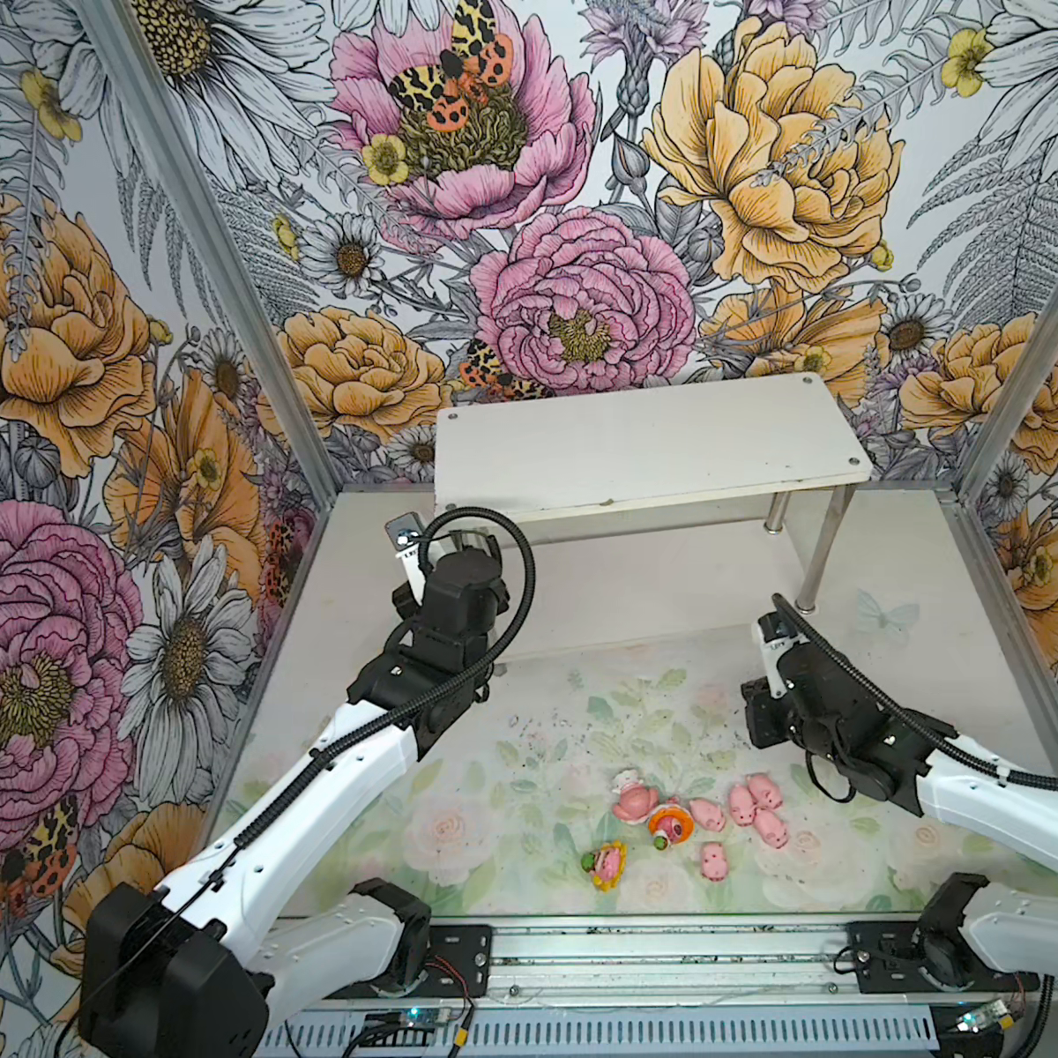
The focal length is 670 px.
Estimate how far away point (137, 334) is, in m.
0.77
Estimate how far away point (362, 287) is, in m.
0.96
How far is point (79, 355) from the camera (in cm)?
68.9
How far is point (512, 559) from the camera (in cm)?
104.4
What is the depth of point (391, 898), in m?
0.66
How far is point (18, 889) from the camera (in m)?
0.62
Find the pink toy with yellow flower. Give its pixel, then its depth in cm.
(605, 865), 77.3 cm
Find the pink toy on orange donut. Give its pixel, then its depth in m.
(668, 825), 0.814 m
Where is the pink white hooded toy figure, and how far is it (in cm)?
(635, 802), 84.0 cm
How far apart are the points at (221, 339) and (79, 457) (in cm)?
31.8
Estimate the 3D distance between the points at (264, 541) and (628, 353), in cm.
64.0
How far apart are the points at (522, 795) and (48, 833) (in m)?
0.48
